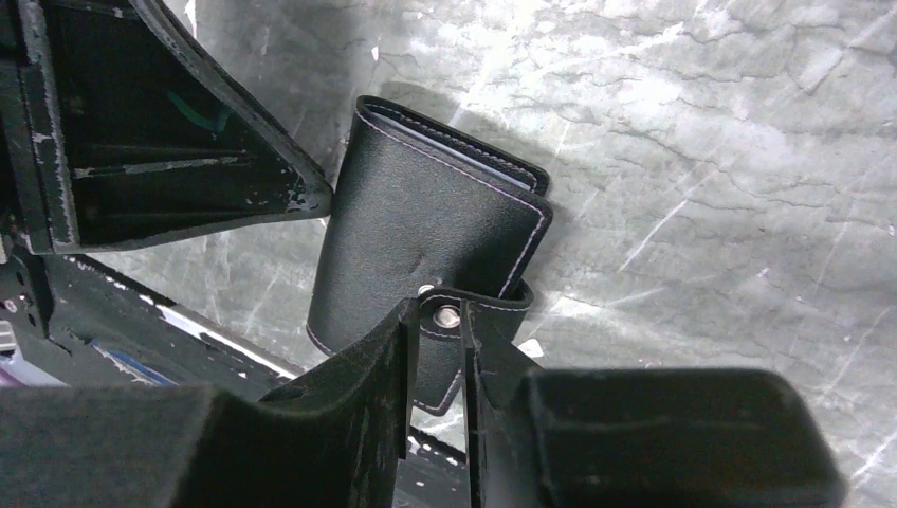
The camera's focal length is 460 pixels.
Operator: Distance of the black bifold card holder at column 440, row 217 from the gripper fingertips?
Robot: 0.030 metres
